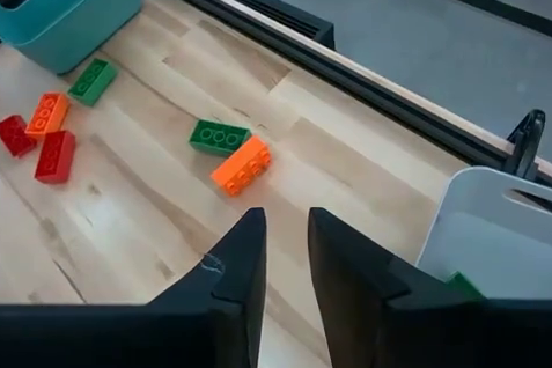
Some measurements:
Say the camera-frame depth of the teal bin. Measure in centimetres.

49.3 centimetres

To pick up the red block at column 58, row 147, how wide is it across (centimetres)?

3.7 centimetres

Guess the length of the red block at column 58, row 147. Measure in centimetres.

6.7 centimetres

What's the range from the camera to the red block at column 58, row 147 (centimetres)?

46.5 centimetres

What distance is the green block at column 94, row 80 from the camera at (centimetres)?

50.5 centimetres

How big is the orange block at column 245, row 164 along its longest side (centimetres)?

6.2 centimetres

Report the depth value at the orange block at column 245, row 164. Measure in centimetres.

38.7 centimetres

